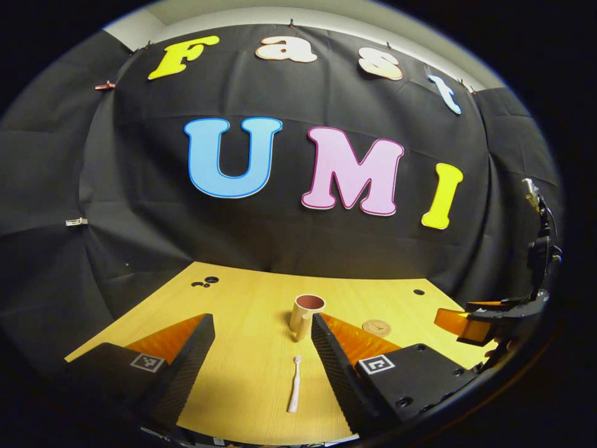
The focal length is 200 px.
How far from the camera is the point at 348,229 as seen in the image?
0.713 metres

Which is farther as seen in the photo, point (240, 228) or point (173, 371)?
point (240, 228)

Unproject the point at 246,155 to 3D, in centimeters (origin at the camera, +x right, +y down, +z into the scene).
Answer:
(-16.2, -25.5, 60.2)

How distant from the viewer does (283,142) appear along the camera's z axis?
1.974 feet

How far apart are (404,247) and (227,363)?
2.540 ft

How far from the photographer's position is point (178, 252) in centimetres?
67.8

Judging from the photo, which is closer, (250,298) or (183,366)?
(183,366)

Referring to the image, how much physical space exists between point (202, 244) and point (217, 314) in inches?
13.72

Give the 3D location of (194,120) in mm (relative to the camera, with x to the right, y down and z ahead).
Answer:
(-341, -420, 540)

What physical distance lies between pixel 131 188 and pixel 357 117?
887 millimetres

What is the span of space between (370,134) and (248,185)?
1.547 feet

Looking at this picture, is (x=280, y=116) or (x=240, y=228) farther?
(x=240, y=228)

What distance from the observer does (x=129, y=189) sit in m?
0.546

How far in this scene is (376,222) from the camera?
71.0 cm

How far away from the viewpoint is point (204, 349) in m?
0.100

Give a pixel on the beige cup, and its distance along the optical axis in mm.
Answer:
(305, 315), 386 mm

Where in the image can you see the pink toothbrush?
(295, 392)

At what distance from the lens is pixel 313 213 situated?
2.241 feet

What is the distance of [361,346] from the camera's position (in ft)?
0.309
